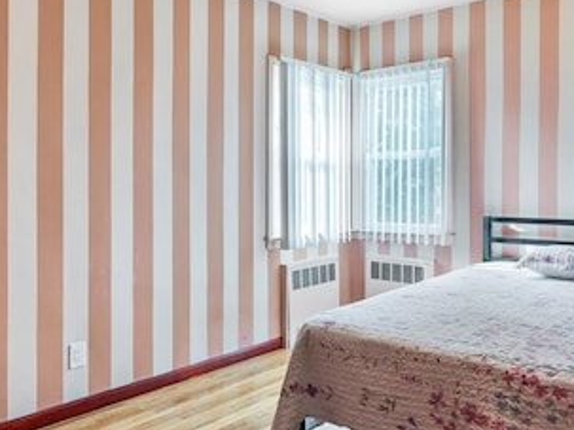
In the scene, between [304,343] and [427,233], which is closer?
[304,343]

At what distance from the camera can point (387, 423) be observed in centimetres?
200

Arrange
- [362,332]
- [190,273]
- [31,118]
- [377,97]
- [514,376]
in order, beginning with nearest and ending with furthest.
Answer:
[514,376] → [362,332] → [31,118] → [190,273] → [377,97]

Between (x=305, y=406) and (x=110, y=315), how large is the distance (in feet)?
4.50

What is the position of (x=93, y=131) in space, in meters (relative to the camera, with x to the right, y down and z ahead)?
(-1.00, -0.45, 3.04)

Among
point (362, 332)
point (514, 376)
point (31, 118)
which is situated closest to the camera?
point (514, 376)

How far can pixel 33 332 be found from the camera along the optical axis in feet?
9.47

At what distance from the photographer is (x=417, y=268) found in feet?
13.6

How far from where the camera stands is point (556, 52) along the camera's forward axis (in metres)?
3.35

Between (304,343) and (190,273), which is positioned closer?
(304,343)

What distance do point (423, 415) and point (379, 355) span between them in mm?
252

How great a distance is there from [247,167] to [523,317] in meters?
2.11

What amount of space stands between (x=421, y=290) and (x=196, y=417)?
1.31 metres

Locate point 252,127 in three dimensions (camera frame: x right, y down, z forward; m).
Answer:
(-0.21, -0.60, 3.77)

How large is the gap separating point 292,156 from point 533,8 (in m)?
1.91

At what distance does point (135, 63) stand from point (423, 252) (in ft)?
7.84

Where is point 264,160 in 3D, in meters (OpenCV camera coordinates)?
(-0.14, -0.39, 3.84)

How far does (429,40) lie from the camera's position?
4.03 meters

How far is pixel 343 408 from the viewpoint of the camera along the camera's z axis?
2.14 metres

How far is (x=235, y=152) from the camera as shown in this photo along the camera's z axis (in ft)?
12.1

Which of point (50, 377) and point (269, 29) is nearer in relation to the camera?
point (50, 377)

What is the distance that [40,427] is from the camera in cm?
291

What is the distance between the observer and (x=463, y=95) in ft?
12.6
